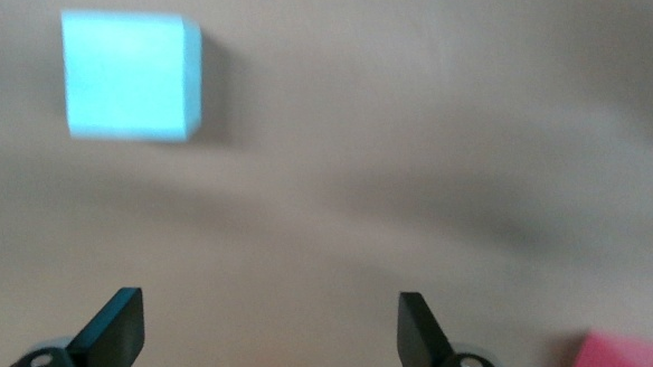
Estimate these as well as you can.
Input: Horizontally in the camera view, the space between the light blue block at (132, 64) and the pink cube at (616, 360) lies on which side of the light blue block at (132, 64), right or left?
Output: right
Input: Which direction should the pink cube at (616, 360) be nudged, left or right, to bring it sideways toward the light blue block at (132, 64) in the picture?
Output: left
